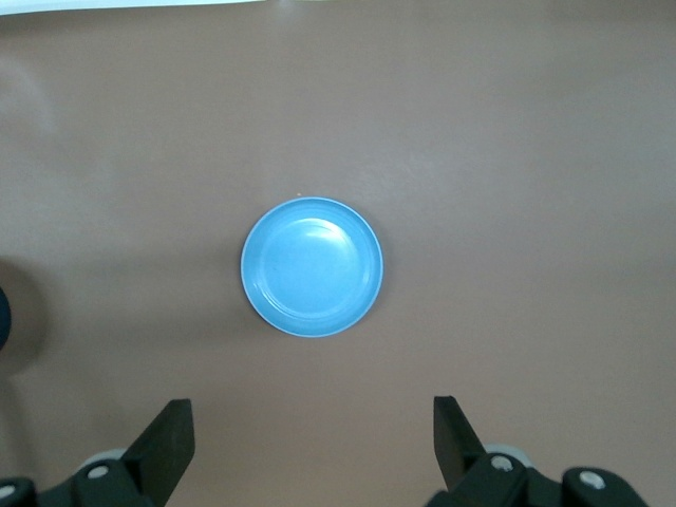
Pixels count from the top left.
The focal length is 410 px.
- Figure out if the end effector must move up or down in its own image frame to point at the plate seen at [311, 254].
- up
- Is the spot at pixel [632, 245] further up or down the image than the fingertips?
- up
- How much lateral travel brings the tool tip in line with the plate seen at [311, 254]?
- 3 cm left
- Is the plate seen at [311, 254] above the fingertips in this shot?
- yes
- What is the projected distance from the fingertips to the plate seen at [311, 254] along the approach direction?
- approx. 42 cm
